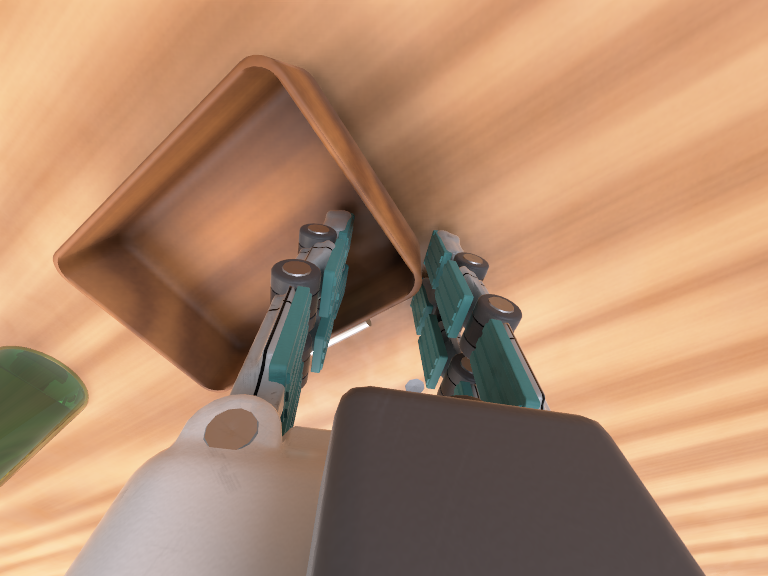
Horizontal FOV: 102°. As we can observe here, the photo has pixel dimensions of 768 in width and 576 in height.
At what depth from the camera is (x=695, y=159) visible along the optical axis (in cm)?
13.5

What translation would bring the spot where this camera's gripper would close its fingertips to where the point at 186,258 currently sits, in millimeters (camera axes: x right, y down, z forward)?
(-111, -14, 25)

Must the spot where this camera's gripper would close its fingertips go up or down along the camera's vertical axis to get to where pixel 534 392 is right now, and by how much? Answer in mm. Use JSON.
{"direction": "down", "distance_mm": 27}

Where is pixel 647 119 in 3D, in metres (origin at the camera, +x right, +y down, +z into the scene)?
(0.109, -0.070, 0.129)

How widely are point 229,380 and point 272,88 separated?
0.488ft

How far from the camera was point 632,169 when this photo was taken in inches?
5.48

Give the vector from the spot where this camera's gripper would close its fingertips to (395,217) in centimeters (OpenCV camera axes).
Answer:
(0.4, -2.8, -1.5)

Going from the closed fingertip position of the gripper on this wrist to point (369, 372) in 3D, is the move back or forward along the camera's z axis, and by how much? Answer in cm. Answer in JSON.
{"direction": "forward", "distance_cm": 6.6}

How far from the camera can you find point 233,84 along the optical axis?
0.098 m

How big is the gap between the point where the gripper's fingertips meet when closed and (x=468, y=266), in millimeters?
42

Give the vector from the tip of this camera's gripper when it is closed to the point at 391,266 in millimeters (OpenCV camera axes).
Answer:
(3, -8, 14)

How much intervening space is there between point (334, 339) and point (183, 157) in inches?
4.11

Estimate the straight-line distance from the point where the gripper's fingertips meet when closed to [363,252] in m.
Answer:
0.024

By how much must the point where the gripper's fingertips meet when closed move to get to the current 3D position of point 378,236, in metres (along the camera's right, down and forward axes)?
(-0.003, -0.023, 0.009)

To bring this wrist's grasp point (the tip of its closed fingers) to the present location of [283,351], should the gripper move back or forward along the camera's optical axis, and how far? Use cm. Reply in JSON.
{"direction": "back", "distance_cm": 8.3}

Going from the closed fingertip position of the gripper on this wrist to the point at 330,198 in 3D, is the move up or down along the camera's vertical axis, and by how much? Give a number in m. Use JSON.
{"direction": "up", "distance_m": 0.041}

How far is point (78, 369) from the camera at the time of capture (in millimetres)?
238

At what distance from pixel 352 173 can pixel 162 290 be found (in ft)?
0.458

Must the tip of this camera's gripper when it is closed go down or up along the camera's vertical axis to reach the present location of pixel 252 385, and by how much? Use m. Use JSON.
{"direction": "down", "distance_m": 0.023}

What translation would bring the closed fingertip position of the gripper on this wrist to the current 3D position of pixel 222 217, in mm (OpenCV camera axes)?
(-84, -33, 11)
